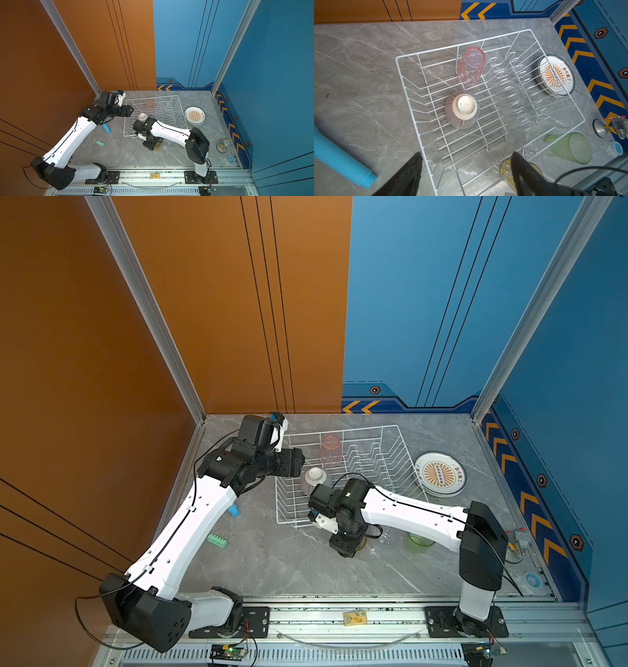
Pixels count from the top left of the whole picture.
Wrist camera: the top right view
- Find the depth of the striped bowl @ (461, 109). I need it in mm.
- It's roughly 293 millimetres from the lens.
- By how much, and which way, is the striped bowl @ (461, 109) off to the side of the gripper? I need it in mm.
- 12 millimetres to the left or so.
